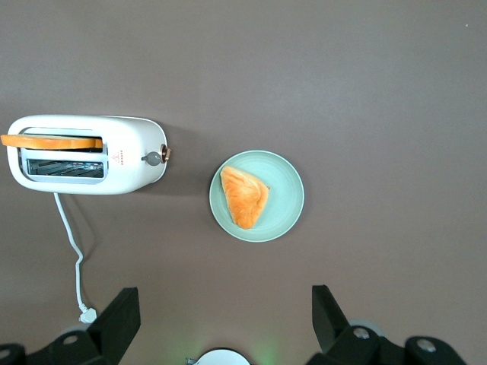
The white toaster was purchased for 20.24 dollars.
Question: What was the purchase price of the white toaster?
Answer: 20.24 dollars

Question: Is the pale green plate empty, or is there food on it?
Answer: There is food on it.

Question: Is moving up or moving down in the wrist cam view what aims the gripper at the spot seen at [154, 159]?
Answer: up

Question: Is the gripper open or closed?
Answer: The gripper is open.

Question: Could you work out how far sideways the hand must move to line up with the spot seen at [154, 159]? Answer in cm. Leave out the unit. Use signs: + is right.
Answer: -14.8

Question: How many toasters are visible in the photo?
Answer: There is one toaster visible.

